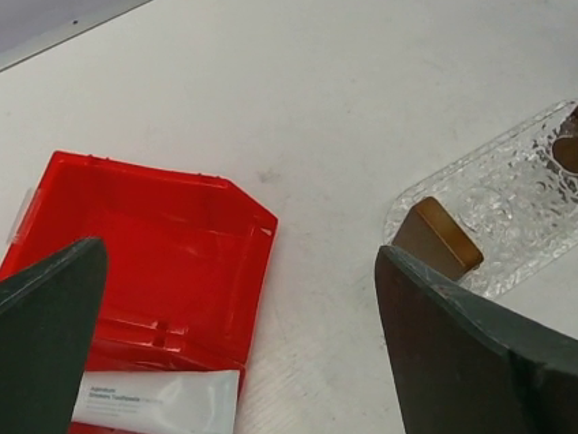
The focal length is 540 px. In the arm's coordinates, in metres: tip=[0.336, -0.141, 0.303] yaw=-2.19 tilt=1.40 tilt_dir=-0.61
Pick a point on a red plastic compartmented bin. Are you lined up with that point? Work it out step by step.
Red plastic compartmented bin: at (171, 249)
Going straight down, the gripper lands at: (255, 406)
Gap right in the picture ≈ -0.073 m
Gap up in the picture ≈ 0.123 m
Picture right, in the arm's axes = (cos(yaw), sin(yaw)) = (cos(-2.19), sin(-2.19)) = (-0.580, -0.814)
Picture up, in the arm's axes = (-sin(yaw), cos(yaw)) = (0.814, -0.580)
Move = gap right × picture right + gap up × picture up = -0.073 × (-0.580, -0.814) + 0.123 × (0.814, -0.580) = (0.142, -0.012) m
Goal = tip + move = (0.336, -0.141) + (0.142, -0.012) = (0.478, -0.153) m
Distance to move = √(0.142² + (-0.012)²) = 0.143 m
Lined up (within 0.02 m)? 0.143 ≥ 0.02, so no
